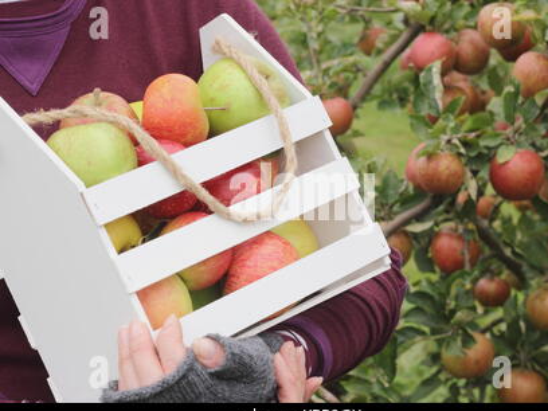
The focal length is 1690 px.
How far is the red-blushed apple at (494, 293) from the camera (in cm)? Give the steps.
Edge pixels: (473, 291), (510, 291)
Physical span ≈ 5.6 cm
Span in pixels = 510 − 473 = 37 px
Depth = focal length × physical span / span in pixels = 1690 × 5.6 / 37 = 255.8 cm
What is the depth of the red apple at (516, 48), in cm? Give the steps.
Edge pixels: (503, 59), (533, 34)
Physical span ≈ 5.3 cm
Span in pixels = √((533 − 503)² + (59 − 34)²) = 39 px
Depth = focal length × physical span / span in pixels = 1690 × 5.3 / 39 = 229.7 cm
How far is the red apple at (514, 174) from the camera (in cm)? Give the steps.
Edge pixels: (489, 174), (545, 174)
Physical span ≈ 7.2 cm
Span in pixels = 545 − 489 = 56 px
Depth = focal length × physical span / span in pixels = 1690 × 7.2 / 56 = 217.3 cm
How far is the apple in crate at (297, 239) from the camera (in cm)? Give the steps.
Edge pixels: (285, 222), (315, 251)
Physical span ≈ 3.9 cm
Span in pixels = √((315 − 285)² + (251 − 222)²) = 42 px
Depth = focal length × physical span / span in pixels = 1690 × 3.9 / 42 = 156.9 cm
